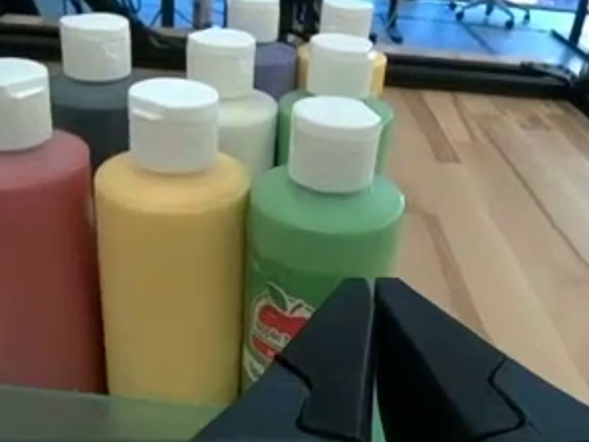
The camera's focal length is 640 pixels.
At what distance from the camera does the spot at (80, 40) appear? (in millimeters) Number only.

256

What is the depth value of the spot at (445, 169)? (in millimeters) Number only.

558

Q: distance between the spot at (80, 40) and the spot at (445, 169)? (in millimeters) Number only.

372

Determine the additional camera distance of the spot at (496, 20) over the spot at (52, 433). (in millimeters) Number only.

4543

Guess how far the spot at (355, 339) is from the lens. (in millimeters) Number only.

81

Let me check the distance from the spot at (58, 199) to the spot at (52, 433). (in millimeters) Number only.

83

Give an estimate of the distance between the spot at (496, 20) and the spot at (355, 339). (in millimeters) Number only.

5164

